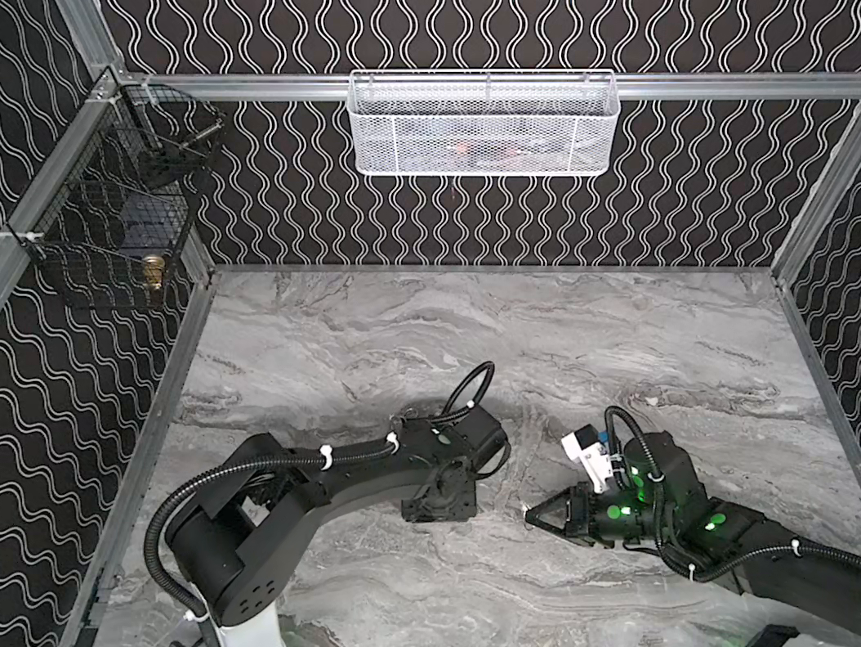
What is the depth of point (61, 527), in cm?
83.3
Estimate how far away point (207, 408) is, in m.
1.03
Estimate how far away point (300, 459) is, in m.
0.52
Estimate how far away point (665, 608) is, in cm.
83.3
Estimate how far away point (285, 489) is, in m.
0.51
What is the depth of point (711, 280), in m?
1.21
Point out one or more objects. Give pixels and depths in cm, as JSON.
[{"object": "brass padlock in basket", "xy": [153, 263], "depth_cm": 82.2}]
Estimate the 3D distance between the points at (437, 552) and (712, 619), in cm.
38.4
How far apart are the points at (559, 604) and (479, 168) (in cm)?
63.5
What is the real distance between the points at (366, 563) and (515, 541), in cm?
21.6
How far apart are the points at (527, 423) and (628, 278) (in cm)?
40.1
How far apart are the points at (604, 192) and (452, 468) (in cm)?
68.3
